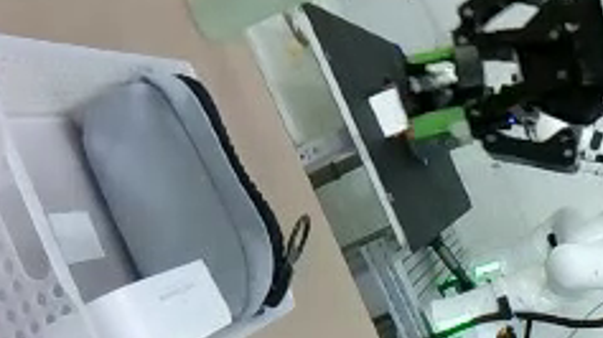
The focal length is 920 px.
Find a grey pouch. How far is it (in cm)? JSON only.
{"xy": [184, 204], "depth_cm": 64.0}
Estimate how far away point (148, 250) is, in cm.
64.4
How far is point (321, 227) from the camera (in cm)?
110.9
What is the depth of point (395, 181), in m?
2.11
